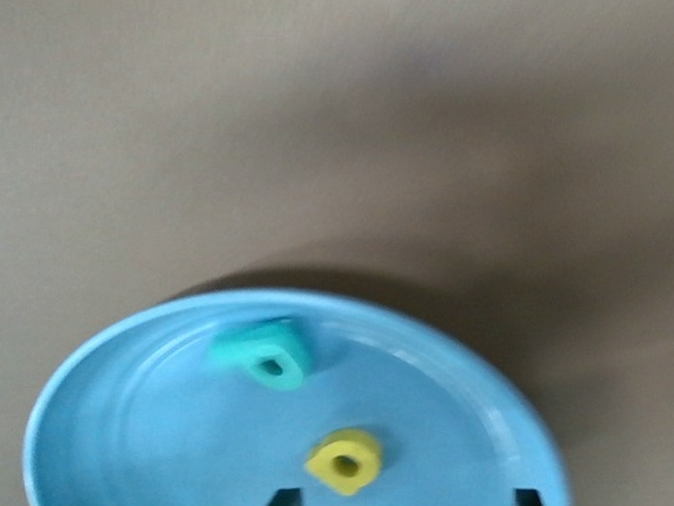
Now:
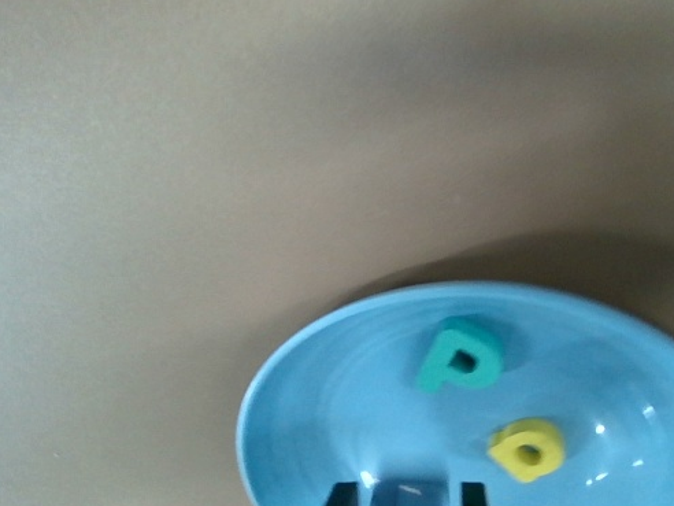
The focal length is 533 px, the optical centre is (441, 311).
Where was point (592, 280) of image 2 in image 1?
[387, 284]
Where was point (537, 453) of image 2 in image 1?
[353, 463]
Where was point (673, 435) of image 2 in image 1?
[481, 437]
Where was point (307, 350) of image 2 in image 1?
[97, 364]
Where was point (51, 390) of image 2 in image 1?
out of view
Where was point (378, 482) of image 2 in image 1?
out of view
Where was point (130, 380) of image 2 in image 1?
out of view
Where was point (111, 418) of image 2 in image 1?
out of view
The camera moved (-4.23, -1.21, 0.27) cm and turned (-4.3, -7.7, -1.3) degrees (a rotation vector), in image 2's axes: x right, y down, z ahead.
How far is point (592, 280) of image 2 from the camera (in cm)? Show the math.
Match in image 1: (387, 284)
Lens distortion: small
With the camera's turn undone = (387, 284) rotated by (4.3, 7.7, 1.3) degrees = (460, 243)
Shift in x = 460 - 592 = -132 px
Pixels from centre = 460 - 441 = 19 px
Depth = (focal length × move right - pixels from centre × move ahead) / shift = (533 × (-4.23) - 19 × 0.27) / (-132) = (-2254.59 - 5.13) / (-132) = -2259.72 / (-132) = 17.1 cm
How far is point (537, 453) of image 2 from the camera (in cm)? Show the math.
Match in image 1: (353, 463)
Lens distortion: small
With the camera's turn undone = (353, 463) rotated by (4.3, 7.7, 1.3) degrees = (423, 418)
Shift in x = 423 - 537 = -114 px
Pixels from centre = 423 - 441 = -18 px
Depth = (focal length × move right - pixels from centre × move ahead) / shift = (533 × (-4.23) - (-18) × 0.27) / (-114) = (-2254.59 - (-4.86)) / (-114) = -2249.73 / (-114) = 19.7 cm
